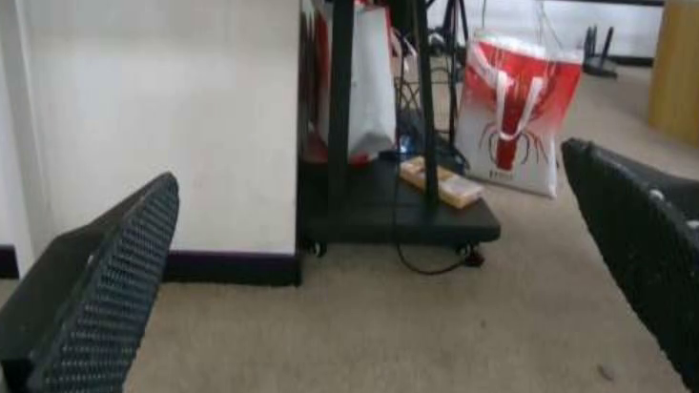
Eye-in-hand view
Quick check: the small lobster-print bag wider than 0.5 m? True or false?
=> false
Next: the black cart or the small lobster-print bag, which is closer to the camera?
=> the black cart
